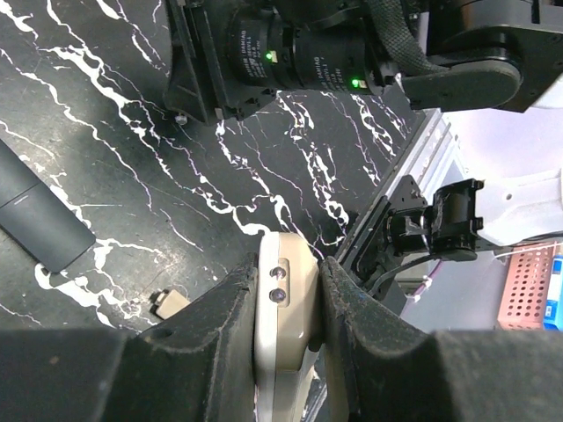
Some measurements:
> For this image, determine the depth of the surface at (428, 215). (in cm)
The surface at (428, 215) appears at a camera distance of 48.0 cm.
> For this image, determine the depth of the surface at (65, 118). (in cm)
The surface at (65, 118) appears at a camera distance of 29.7 cm.
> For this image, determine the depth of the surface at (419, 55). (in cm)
The surface at (419, 55) appears at a camera distance of 18.3 cm.
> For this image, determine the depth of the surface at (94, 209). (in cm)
The surface at (94, 209) appears at a camera distance of 30.0 cm.
